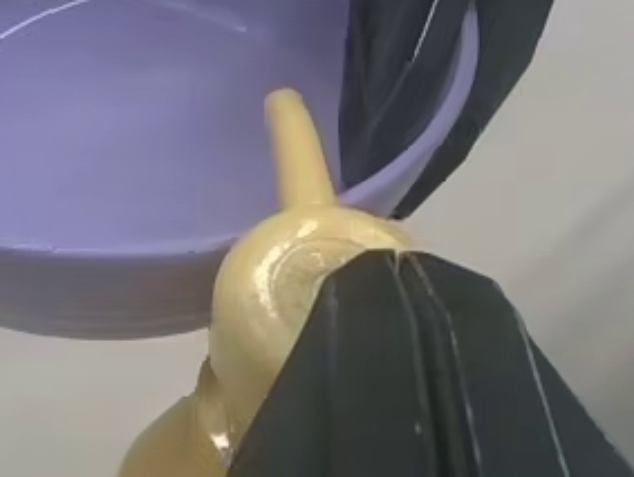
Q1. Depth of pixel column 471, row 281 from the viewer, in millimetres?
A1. 81mm

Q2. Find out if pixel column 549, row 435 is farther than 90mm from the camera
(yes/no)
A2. no

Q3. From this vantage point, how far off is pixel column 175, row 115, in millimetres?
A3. 201mm

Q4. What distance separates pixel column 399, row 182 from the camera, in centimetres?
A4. 14cm

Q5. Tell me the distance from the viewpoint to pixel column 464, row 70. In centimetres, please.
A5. 15cm

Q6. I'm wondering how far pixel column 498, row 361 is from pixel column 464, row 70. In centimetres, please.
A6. 9cm

